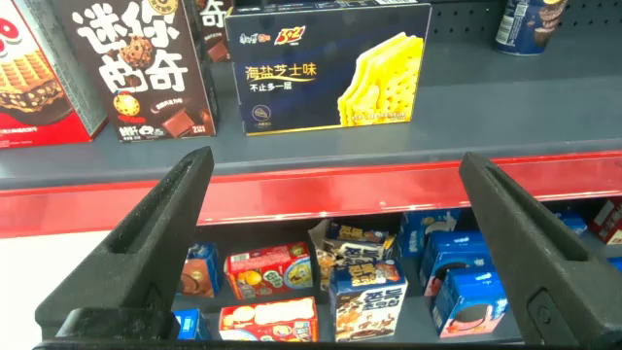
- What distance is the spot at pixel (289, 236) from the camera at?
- 57.9 cm.
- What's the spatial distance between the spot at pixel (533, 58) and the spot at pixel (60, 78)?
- 54.1 cm.
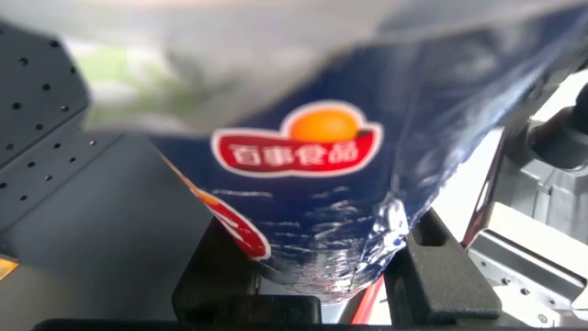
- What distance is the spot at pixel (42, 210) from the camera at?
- 26.9 cm.
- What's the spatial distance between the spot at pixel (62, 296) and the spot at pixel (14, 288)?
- 3.9 cm.
